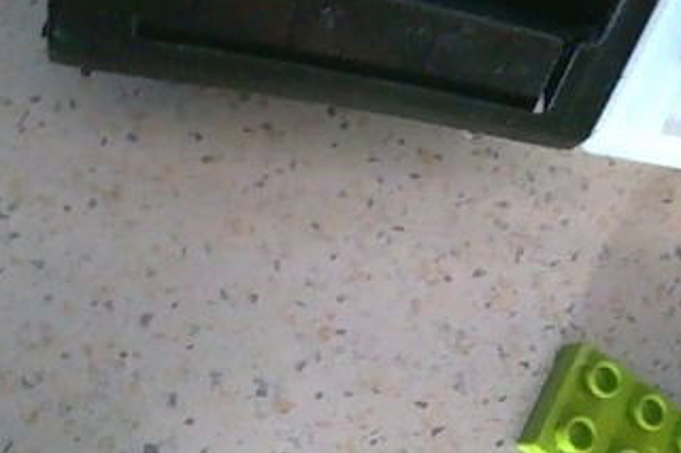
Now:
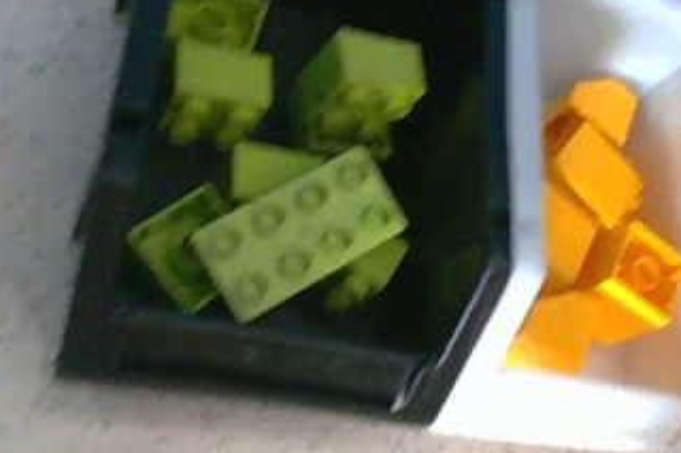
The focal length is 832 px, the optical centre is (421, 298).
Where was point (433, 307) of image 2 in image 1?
out of view
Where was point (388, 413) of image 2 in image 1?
[526, 119]
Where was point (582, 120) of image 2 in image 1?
out of view
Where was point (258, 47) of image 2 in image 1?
out of view
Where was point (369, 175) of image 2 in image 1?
out of view
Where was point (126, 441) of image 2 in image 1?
[162, 158]
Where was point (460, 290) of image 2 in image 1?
out of view
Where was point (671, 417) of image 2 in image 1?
out of view
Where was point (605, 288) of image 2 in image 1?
out of view
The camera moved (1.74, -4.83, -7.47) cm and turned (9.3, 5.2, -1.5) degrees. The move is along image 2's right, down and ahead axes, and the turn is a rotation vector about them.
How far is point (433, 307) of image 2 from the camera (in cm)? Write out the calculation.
In image 1: out of view, so can't triangulate
Depth ~ 27.3 cm
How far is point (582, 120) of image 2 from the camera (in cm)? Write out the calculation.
In image 1: out of view, so can't triangulate
Depth ~ 35.5 cm
